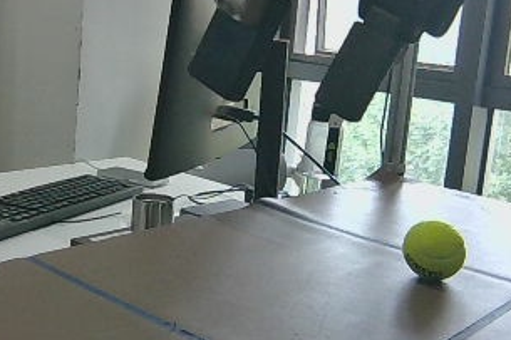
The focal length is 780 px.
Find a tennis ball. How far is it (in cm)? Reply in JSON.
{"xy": [433, 247], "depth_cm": 84.8}
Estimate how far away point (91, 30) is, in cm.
248.5
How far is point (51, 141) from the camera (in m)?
2.581
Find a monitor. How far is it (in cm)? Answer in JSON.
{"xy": [190, 138], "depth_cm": 117.0}
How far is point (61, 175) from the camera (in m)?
1.635
